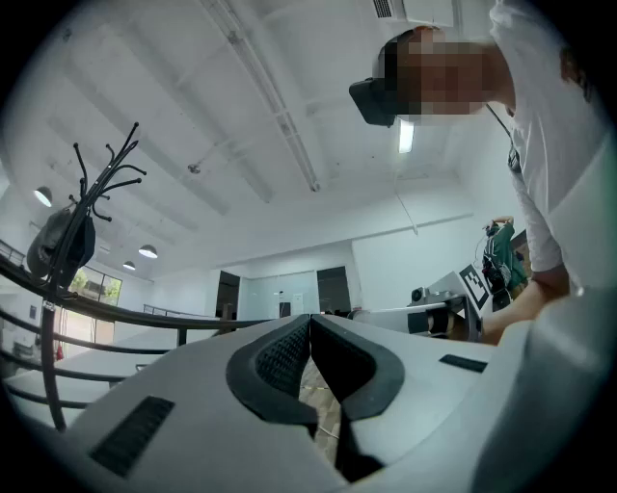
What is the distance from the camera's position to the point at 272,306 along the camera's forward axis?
4.942 meters

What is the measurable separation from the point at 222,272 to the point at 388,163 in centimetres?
610.3

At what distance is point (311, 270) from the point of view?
16.349 feet

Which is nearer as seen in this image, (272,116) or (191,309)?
(272,116)

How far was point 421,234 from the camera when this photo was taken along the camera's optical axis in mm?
2357

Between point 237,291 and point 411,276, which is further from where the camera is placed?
point 237,291

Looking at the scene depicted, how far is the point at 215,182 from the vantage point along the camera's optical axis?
3.158m

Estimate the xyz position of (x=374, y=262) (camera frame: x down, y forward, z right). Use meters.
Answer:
(0.292, 2.448, 1.126)

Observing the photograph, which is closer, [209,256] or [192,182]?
[192,182]

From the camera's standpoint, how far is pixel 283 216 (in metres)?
3.461

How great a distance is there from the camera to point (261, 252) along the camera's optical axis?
10.621 feet

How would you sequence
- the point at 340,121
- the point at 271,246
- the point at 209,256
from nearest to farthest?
the point at 340,121, the point at 271,246, the point at 209,256

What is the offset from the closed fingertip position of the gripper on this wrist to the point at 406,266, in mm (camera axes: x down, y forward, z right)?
(302, 2159, 1655)

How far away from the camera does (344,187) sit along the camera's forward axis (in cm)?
325.7

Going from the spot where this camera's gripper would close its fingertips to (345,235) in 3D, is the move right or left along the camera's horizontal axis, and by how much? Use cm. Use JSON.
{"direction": "right", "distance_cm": 66.5}

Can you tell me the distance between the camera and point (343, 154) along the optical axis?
2.723 metres

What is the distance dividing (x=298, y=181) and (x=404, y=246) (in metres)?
2.750

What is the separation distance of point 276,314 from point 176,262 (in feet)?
14.012

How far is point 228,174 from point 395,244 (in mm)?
3915

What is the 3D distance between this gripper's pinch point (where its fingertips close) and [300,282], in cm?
507.0

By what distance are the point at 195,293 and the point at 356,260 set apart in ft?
15.247

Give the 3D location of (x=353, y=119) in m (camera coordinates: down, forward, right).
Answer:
(-2.250, 2.068, 0.759)

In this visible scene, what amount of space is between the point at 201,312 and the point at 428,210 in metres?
6.115

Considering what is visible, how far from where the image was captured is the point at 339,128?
2231 millimetres

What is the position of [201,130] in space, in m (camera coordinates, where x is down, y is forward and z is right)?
(-2.120, 1.875, -2.005)

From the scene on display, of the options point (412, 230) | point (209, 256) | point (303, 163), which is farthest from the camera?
point (209, 256)

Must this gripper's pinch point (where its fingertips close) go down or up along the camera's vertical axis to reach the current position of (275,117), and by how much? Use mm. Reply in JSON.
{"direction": "up", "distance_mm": 2126}
